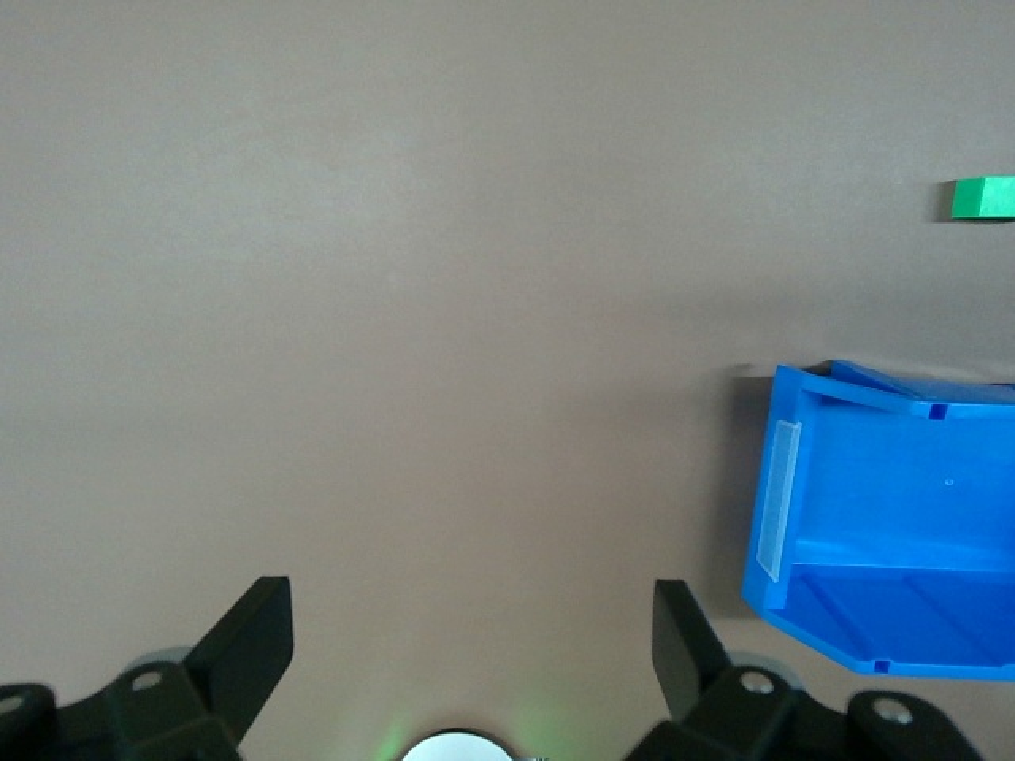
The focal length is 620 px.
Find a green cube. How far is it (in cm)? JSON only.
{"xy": [980, 197], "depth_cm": 52.2}
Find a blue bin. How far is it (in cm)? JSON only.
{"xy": [882, 554], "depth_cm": 63.6}
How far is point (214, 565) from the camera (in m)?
0.660
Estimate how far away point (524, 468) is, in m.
0.625
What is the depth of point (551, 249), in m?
0.575
